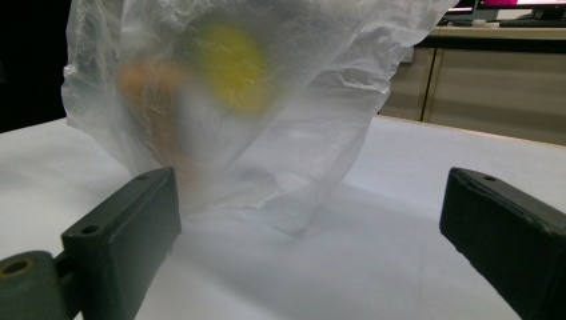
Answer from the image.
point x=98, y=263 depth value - 5.9 cm
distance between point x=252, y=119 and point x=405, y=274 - 16.3 cm
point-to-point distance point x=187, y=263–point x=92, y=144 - 31.9 cm
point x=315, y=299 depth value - 20.5 cm
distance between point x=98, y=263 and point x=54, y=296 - 0.9 cm
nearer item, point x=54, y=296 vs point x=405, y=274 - point x=54, y=296
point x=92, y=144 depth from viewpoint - 44.7 cm
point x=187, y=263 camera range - 23.7 cm
